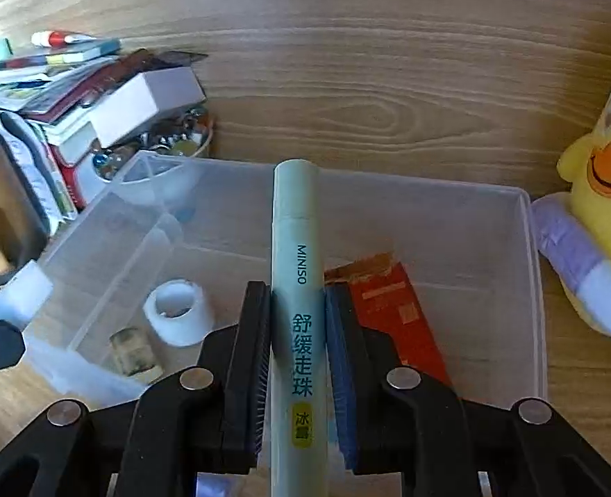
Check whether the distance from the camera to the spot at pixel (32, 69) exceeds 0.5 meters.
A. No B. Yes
A.

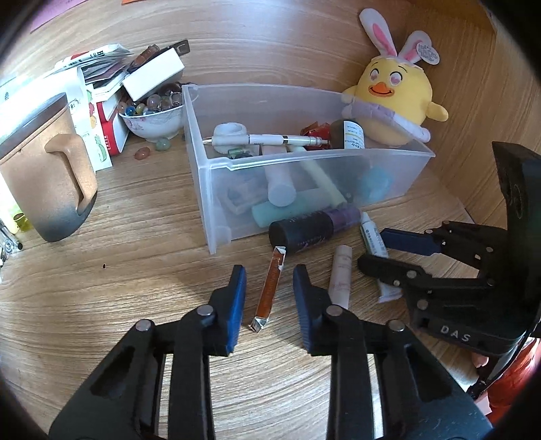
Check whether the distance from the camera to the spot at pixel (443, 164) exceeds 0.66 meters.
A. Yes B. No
B.

